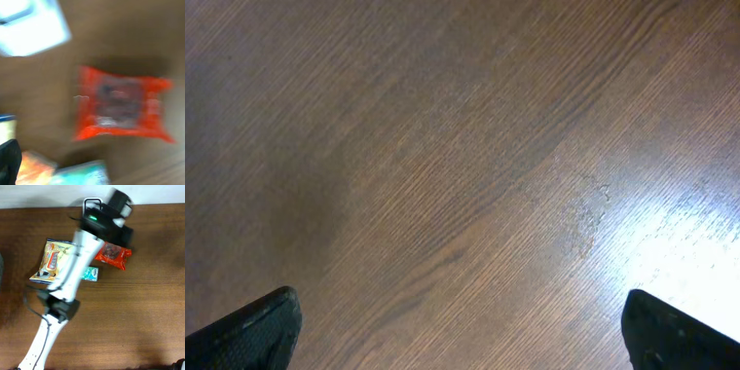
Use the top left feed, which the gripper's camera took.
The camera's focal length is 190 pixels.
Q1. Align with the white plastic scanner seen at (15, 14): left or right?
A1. left

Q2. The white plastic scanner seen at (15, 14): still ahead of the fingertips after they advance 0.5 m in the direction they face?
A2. nope

